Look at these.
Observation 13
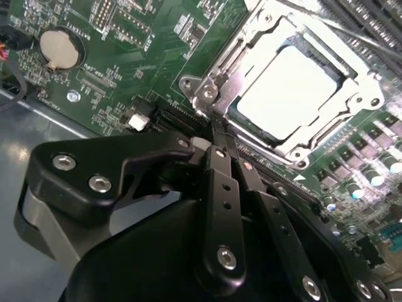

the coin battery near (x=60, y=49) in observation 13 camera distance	13.0 centimetres.
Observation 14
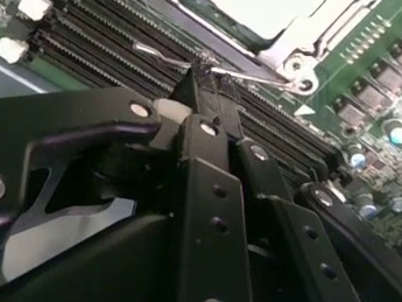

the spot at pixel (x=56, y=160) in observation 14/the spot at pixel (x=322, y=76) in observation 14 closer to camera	The spot at pixel (x=56, y=160) in observation 14.
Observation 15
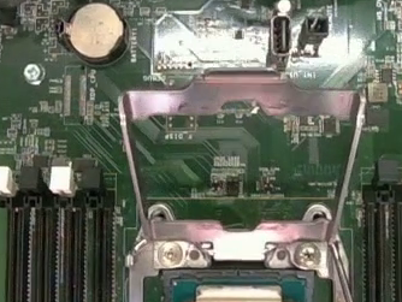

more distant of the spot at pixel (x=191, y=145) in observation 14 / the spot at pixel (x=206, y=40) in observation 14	The spot at pixel (x=206, y=40) in observation 14.
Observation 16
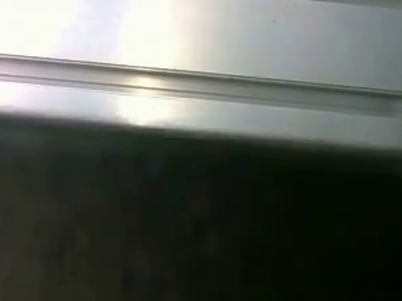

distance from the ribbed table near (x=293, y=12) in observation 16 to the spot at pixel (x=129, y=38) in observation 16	6.1 centimetres.
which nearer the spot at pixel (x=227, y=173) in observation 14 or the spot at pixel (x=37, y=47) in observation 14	The spot at pixel (x=227, y=173) in observation 14.
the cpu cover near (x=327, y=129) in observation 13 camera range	15.0 centimetres.
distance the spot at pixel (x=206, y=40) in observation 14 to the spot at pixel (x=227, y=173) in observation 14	9.3 centimetres.
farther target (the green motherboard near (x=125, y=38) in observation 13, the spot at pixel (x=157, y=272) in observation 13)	The green motherboard near (x=125, y=38) in observation 13.
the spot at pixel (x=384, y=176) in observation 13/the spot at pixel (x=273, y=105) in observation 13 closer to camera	The spot at pixel (x=273, y=105) in observation 13.
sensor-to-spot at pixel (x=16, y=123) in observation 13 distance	13.7 centimetres.
